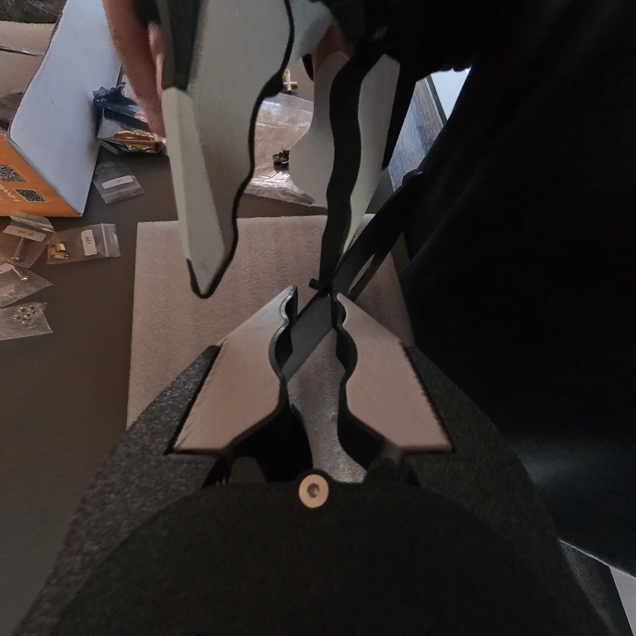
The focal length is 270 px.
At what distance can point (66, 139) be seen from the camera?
26.3cm

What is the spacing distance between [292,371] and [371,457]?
111 mm

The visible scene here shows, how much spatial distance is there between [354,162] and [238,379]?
10.5 centimetres

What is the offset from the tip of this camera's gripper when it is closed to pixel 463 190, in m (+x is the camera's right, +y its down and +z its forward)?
(0.119, -0.090, 0.066)

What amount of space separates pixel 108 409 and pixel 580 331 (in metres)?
0.336

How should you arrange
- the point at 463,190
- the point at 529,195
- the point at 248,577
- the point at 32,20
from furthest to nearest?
the point at 32,20
the point at 463,190
the point at 529,195
the point at 248,577

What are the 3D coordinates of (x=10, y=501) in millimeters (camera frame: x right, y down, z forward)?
(-229, 136, 198)

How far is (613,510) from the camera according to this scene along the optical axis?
14.6 cm

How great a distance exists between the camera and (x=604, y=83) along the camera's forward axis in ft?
0.460

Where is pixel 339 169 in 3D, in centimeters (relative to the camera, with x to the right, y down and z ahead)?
(1.0, -7.0, 12.6)

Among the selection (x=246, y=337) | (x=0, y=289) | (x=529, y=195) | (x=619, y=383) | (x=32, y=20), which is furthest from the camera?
(x=32, y=20)

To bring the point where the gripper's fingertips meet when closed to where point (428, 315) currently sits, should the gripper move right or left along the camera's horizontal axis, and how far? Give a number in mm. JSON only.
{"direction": "right", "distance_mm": 108}

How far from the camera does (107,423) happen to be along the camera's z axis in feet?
0.735

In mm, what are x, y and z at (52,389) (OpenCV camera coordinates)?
(-225, 61, 227)

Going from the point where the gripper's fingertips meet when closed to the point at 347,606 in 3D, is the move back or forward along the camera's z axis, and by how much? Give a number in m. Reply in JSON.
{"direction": "back", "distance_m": 0.114}

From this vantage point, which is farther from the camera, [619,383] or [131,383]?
[131,383]

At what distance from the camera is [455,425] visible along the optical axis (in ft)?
0.223

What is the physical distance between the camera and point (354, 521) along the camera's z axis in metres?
0.047

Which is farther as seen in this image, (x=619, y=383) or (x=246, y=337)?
(x=619, y=383)

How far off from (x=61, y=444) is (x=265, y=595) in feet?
0.890

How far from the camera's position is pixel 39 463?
20.8 cm

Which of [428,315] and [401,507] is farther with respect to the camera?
[428,315]

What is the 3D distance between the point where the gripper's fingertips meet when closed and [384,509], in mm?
116

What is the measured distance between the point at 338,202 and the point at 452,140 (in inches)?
7.09

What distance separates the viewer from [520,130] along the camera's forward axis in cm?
17.8

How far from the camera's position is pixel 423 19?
10.9 centimetres

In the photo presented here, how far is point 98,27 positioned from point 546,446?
597 millimetres
